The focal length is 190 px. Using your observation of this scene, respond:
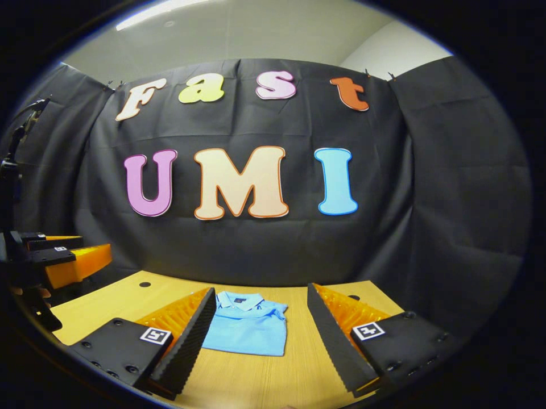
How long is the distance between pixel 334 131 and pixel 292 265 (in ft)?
2.18

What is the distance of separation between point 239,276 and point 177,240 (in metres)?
0.30

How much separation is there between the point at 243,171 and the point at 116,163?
59.3 centimetres

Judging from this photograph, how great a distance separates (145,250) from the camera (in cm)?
63.4

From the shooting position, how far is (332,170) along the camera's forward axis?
687mm

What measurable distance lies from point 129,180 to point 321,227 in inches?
32.41

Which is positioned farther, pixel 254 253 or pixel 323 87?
pixel 323 87

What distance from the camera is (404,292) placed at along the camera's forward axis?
684 millimetres

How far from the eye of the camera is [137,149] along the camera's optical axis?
0.59 metres

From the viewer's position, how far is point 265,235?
65.9 centimetres

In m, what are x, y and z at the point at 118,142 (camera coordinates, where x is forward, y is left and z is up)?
(0.553, 0.695, 0.332)

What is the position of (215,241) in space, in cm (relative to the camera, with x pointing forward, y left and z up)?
(65.0, 21.7, -15.7)

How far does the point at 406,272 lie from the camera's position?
69.6cm

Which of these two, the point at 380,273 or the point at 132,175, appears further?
the point at 380,273

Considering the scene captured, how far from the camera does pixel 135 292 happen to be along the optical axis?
44.8 cm

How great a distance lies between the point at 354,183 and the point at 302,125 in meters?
0.35

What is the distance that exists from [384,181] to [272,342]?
0.79 m

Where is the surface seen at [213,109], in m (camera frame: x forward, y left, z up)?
(0.667, 0.251, 0.473)

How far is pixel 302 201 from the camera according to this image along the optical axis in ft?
2.21

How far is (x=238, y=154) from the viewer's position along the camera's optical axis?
66.8cm
